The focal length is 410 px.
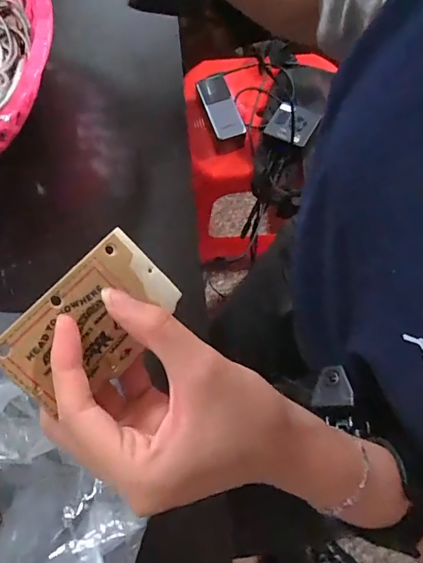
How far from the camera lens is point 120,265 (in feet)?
0.682

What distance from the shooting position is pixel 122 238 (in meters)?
0.211

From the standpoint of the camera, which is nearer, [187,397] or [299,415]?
[187,397]

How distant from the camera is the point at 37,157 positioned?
388 millimetres

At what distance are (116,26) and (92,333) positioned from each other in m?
0.444

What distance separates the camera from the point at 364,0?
30.0 centimetres

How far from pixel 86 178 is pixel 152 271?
0.736 feet

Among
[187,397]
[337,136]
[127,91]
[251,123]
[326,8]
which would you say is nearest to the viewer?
[187,397]

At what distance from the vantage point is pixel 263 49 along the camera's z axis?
2.338ft

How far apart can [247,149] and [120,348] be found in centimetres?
59.7

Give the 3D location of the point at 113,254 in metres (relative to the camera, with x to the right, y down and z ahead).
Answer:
(-0.050, -0.015, 0.207)

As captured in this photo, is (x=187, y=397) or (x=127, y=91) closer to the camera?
(x=187, y=397)

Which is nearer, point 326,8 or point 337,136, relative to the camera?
point 337,136

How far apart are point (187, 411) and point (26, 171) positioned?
1.013ft

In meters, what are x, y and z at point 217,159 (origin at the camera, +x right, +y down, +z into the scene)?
(0.010, -0.222, 0.716)

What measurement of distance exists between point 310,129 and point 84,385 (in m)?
0.604

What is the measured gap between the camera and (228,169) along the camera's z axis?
0.721 meters

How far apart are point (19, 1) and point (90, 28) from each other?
107 millimetres

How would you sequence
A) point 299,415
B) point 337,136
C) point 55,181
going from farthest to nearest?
point 55,181 → point 337,136 → point 299,415

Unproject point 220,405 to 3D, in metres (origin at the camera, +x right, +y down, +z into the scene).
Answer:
(0.003, 0.053, 0.189)

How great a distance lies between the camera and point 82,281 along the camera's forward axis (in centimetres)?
19.7

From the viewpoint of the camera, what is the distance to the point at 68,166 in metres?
0.393

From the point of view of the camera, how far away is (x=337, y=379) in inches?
11.54
